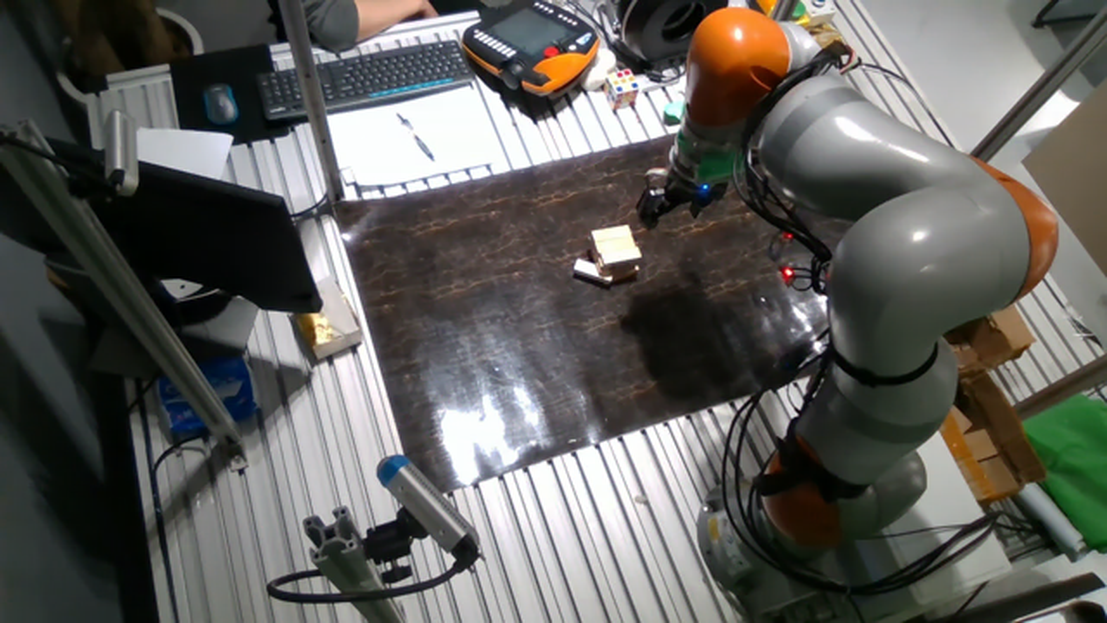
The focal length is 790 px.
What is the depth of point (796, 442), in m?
0.947
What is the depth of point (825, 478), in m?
0.913
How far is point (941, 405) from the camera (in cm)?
82.4
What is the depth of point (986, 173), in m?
0.759
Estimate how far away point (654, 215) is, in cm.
127.9
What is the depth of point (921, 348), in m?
0.749
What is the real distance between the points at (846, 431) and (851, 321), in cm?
18.9
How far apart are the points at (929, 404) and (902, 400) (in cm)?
3.1
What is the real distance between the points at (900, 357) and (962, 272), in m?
0.103
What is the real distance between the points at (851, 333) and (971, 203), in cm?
15.7
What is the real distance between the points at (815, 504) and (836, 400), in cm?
13.7
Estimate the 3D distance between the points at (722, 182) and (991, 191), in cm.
55.9
